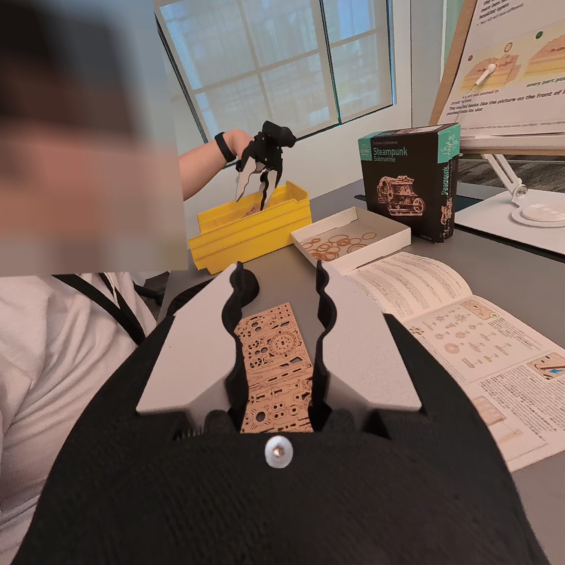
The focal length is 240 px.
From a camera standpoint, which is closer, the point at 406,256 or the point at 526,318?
the point at 526,318

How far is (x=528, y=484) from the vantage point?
16.2cm

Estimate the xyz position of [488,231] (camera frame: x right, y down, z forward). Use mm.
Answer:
(333, -81, 392)

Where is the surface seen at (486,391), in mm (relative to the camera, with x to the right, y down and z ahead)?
(181, 97, 214)

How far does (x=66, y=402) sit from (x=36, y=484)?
8.5 cm

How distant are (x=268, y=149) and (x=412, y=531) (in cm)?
62.4

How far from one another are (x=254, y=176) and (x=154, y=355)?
2.944m

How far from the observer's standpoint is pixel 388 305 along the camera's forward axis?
0.312 meters

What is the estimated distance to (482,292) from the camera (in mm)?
302

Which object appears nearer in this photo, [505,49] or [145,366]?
[145,366]

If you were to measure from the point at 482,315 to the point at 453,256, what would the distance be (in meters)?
0.133

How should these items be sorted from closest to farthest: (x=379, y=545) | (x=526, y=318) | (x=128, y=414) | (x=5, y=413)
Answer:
(x=379, y=545), (x=128, y=414), (x=5, y=413), (x=526, y=318)

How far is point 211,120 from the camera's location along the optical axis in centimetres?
253.2

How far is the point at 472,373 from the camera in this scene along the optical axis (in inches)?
9.01

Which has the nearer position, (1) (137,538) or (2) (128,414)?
(1) (137,538)

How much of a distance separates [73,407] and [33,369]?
0.062 meters

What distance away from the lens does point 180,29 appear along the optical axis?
2.176 metres

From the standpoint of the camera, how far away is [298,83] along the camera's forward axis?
2.600 meters

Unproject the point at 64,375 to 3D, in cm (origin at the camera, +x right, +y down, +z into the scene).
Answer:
(-24.1, 10.4, 26.6)

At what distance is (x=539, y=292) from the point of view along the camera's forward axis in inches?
10.94

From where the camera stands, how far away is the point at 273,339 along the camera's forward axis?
341 millimetres

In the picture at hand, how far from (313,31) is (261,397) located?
343.3cm

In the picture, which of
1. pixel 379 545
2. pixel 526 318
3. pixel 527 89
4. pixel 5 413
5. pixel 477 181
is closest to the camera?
pixel 379 545
